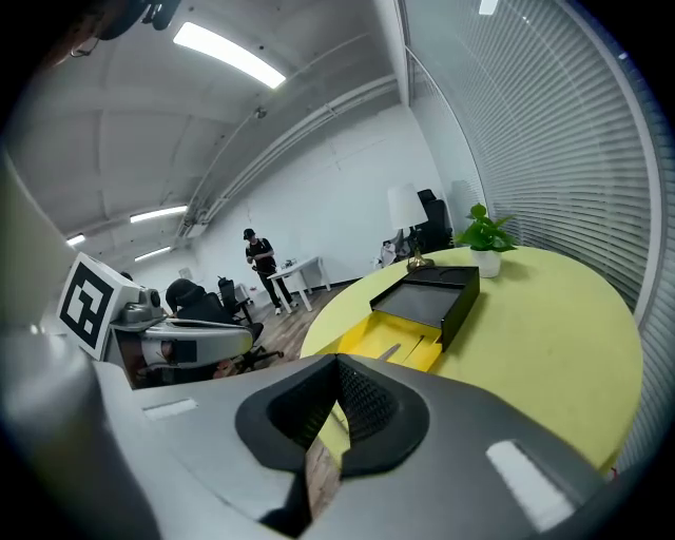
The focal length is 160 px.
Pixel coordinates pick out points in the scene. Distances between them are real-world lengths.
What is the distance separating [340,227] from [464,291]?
2.603 meters

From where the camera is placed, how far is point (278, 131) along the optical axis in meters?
2.395

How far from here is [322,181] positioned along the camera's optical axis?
2581 mm

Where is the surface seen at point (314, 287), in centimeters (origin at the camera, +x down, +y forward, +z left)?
(35.3, 344.3, 48.6)

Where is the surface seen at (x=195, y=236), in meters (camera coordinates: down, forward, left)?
(-1.240, 4.543, 5.068)

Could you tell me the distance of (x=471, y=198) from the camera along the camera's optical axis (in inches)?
41.67

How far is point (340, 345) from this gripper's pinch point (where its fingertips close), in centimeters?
28.8

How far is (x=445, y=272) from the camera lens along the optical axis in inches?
15.95

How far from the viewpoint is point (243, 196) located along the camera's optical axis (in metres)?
3.349

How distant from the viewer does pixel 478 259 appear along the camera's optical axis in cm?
40.8

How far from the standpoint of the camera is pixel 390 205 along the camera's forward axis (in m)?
0.633

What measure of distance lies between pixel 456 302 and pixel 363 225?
2463mm

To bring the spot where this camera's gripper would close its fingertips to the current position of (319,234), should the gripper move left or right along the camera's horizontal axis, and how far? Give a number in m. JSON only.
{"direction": "left", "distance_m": 0.334}

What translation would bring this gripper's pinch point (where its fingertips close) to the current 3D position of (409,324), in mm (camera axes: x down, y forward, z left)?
(66, 224, -170)

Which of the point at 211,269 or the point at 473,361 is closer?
the point at 473,361

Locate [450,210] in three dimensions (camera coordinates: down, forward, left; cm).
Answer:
(-81.2, 178.5, -151.6)

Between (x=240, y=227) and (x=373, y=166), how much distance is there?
3.460 metres

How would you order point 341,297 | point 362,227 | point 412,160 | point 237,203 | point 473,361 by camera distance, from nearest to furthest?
point 473,361 → point 341,297 → point 412,160 → point 362,227 → point 237,203

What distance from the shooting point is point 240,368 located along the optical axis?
4.820 feet

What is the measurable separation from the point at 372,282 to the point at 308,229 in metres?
2.513

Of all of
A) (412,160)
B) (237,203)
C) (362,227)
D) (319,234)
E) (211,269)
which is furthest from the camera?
(211,269)

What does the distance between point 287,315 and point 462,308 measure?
9.153 ft

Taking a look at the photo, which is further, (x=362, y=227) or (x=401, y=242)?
(x=362, y=227)

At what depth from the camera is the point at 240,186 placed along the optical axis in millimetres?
2834

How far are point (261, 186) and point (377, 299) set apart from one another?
12.280 feet

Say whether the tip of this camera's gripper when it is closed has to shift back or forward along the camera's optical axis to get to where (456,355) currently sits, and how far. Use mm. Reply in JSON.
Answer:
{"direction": "forward", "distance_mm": 134}

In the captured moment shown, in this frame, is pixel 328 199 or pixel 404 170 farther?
pixel 328 199
